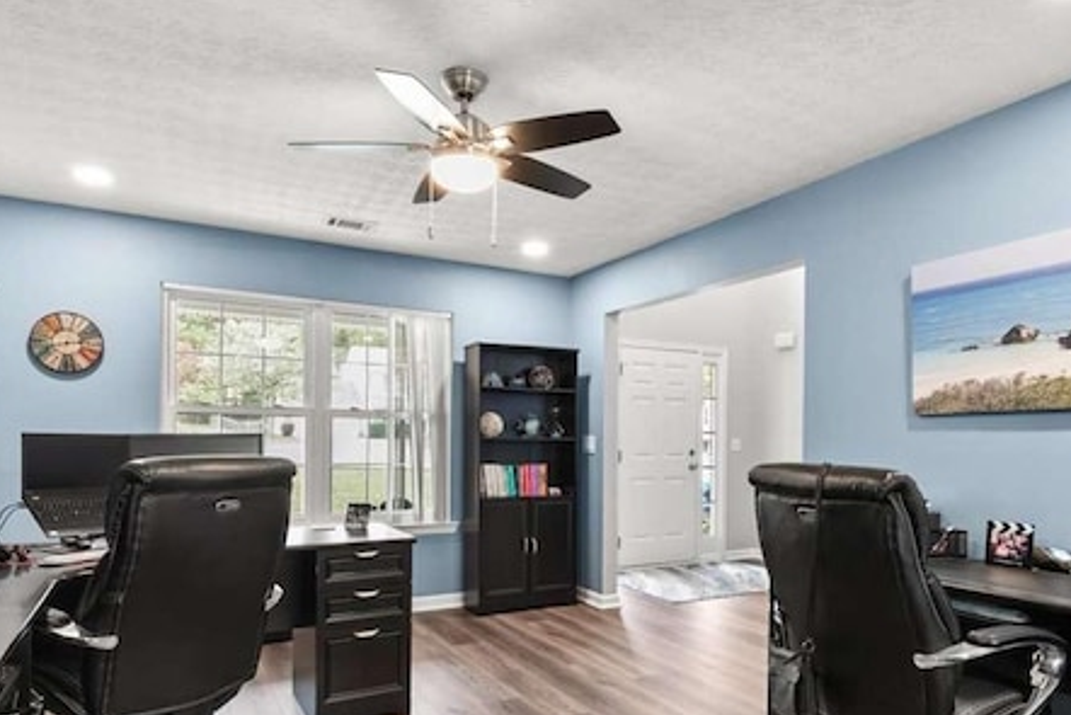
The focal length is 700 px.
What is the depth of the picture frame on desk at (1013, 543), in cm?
270.7
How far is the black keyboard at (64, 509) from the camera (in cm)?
310.9
